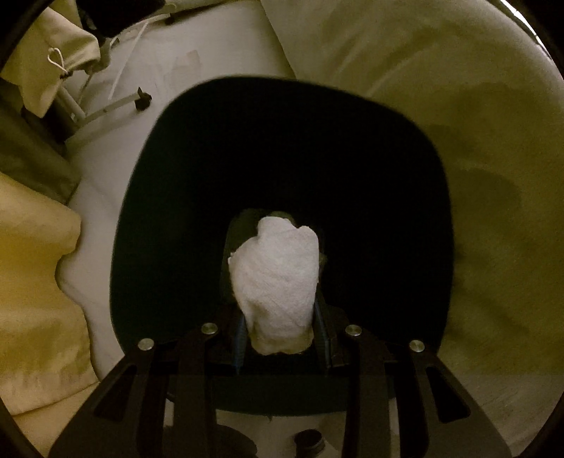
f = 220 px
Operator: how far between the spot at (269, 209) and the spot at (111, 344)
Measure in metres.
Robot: 0.453
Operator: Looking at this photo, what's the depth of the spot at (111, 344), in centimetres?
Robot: 31.7
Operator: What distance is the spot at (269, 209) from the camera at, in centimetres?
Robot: 36.6
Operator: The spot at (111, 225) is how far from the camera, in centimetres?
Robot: 36.4
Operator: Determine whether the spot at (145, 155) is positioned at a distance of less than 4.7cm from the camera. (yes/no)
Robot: No.
